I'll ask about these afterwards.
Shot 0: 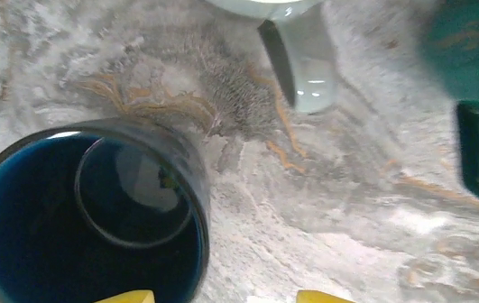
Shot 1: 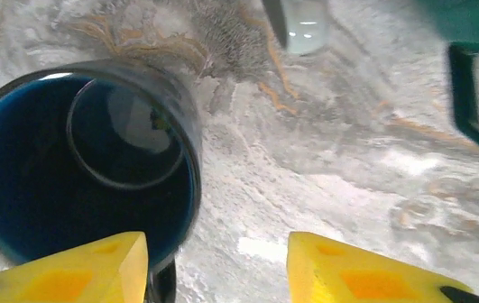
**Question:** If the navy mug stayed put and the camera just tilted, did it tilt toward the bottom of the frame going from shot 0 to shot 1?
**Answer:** Yes

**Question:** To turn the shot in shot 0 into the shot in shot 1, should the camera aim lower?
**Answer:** Yes

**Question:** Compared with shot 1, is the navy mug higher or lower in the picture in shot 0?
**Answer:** Lower

